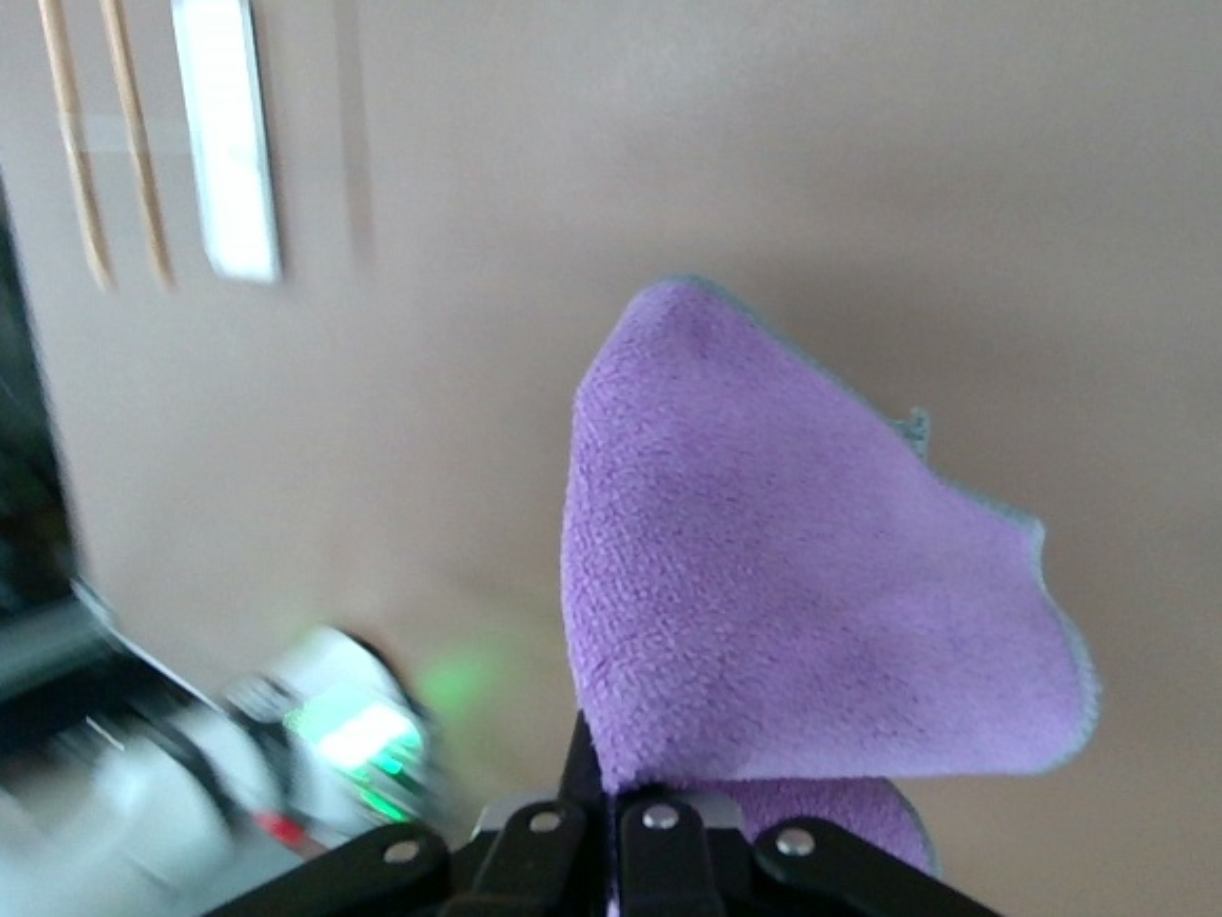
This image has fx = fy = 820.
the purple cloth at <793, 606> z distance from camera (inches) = 5.8
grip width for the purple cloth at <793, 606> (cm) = 9.4
